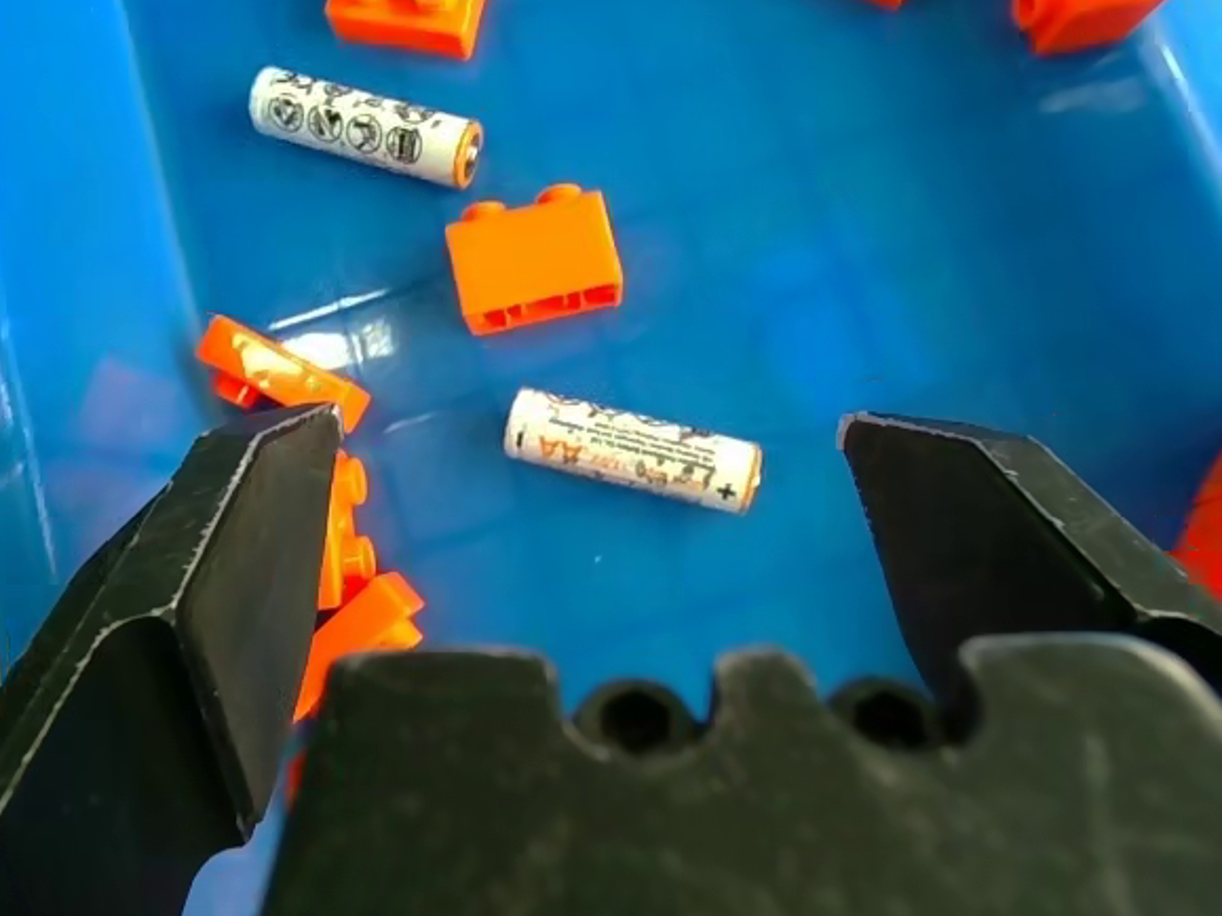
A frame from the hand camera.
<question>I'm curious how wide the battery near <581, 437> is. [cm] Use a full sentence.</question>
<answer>To grasp the battery near <581, 437>, the gripper must open about 1.3 cm.</answer>
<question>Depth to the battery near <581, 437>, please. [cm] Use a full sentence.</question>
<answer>The battery near <581, 437> sits 15.5 cm from the camera.</answer>
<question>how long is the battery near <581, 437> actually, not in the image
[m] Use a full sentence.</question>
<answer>In real life, the battery near <581, 437> is about 0.047 m long.</answer>
